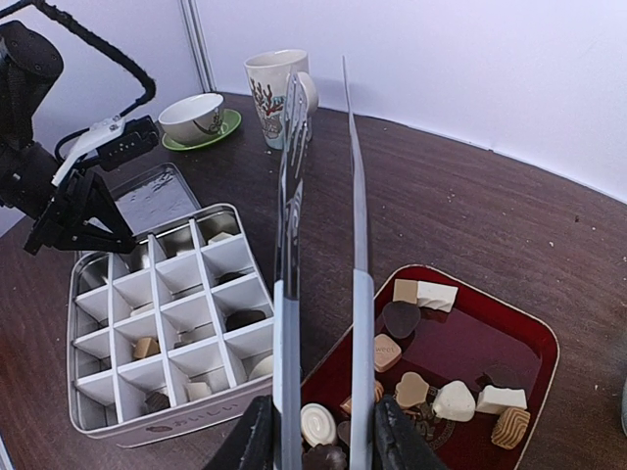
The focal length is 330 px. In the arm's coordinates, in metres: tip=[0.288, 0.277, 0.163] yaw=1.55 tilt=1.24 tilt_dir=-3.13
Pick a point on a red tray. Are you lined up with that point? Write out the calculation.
Red tray: at (486, 337)
Spot straight below the gripper: (342, 463)
Error right in the image ≈ 0.128 m
Error up in the image ≈ 0.094 m
Image right, in the arm's axes = (cos(yaw), sin(yaw)) = (cos(1.55), sin(1.55)) = (0.021, 1.000)
Image up, in the arm's axes = (-sin(yaw), cos(yaw)) = (-1.000, 0.021)
Move = error right * image right + error up * image up = 0.128 * (0.021, 1.000) + 0.094 * (-1.000, 0.021) = (-0.091, 0.130) m
Target = tip + move = (0.288, 0.277) + (-0.091, 0.130) = (0.197, 0.407) m
Length of the move = sqrt((-0.091)^2 + 0.130^2) = 0.159 m
Lined up (within 0.02 m)? 0.159 >= 0.02, so no
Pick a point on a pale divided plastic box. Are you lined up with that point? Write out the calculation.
Pale divided plastic box: at (167, 279)
Spot straight below the gripper: (342, 463)
Error right in the image ≈ -0.151 m
Error up in the image ≈ 0.147 m
Image right, in the arm's axes = (cos(yaw), sin(yaw)) = (cos(1.55), sin(1.55)) = (0.021, 1.000)
Image up, in the arm's axes = (-sin(yaw), cos(yaw)) = (-1.000, 0.021)
Move = error right * image right + error up * image up = -0.151 * (0.021, 1.000) + 0.147 * (-1.000, 0.021) = (-0.150, -0.148) m
Target = tip + move = (0.288, 0.277) + (-0.150, -0.148) = (0.138, 0.129) m
Length of the move = sqrt((-0.150)^2 + (-0.148)^2) = 0.211 m
Lined up (within 0.02 m)? 0.211 >= 0.02, so no
